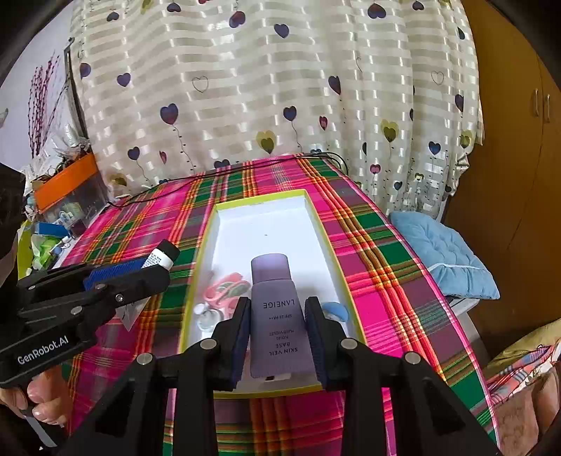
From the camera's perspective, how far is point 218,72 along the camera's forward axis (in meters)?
0.44

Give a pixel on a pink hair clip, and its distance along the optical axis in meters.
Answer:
(224, 284), 0.230 meters

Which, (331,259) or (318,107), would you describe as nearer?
(331,259)

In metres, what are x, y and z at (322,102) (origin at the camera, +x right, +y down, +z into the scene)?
(0.133, -0.437, 0.539)

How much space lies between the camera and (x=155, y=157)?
57.3 cm

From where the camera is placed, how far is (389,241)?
0.27 meters

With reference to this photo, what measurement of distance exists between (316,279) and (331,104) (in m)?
0.58

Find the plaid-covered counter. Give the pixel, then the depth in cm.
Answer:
[385,266], 23.5 cm

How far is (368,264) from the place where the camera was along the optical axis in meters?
0.24

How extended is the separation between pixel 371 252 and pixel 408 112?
0.56m

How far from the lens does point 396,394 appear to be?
57 millimetres

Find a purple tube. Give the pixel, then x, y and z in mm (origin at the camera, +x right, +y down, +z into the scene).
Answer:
[275,315], at (-1, 37, 111)

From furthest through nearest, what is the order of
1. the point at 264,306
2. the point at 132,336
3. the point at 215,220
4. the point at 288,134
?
the point at 288,134 → the point at 215,220 → the point at 132,336 → the point at 264,306

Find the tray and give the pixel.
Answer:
[325,231]

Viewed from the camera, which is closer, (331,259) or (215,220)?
(331,259)

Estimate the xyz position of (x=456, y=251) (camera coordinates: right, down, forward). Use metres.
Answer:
(0.618, 0.017, 0.559)

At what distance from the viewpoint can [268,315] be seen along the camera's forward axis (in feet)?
0.36

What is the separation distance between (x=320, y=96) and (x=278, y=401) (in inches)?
27.73

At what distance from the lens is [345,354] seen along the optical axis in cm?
7.2

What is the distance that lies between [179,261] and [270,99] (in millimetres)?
493

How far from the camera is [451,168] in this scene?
0.57 m
